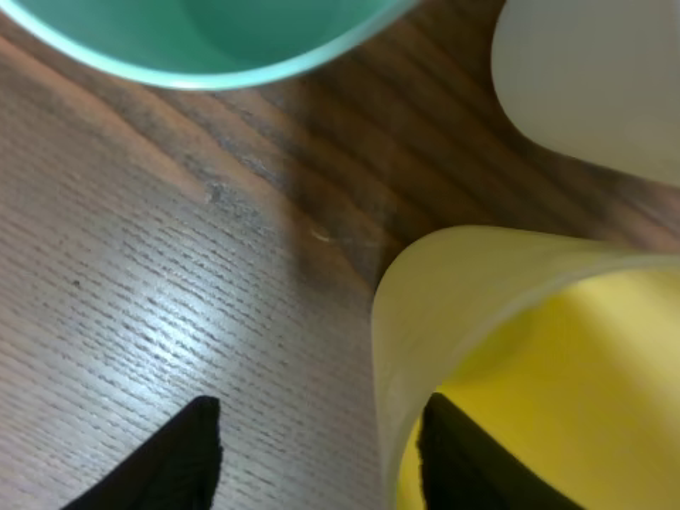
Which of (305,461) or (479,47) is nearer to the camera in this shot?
(479,47)

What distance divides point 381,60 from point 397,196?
0.041m

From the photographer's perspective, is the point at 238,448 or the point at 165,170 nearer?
the point at 165,170

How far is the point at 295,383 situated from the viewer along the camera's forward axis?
0.524 feet

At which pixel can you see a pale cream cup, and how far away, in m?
(618, 85), 0.078 m

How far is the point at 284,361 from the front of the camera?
0.157 metres

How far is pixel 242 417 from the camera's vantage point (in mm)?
161

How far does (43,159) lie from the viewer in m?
0.135

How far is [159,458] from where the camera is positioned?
0.067 metres

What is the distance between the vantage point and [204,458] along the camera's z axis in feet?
0.294

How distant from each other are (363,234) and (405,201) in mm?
17

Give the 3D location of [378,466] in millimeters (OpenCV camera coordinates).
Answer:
(14, 78, 170)

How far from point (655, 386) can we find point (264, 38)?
0.439 feet

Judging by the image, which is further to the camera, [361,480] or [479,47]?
[361,480]

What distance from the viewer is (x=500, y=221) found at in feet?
0.501

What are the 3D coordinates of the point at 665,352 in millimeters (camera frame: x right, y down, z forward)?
(72, 22, 107)

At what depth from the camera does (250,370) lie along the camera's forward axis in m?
0.157

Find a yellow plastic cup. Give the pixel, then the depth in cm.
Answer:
(561, 383), 13.6 cm

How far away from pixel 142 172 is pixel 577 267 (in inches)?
4.77
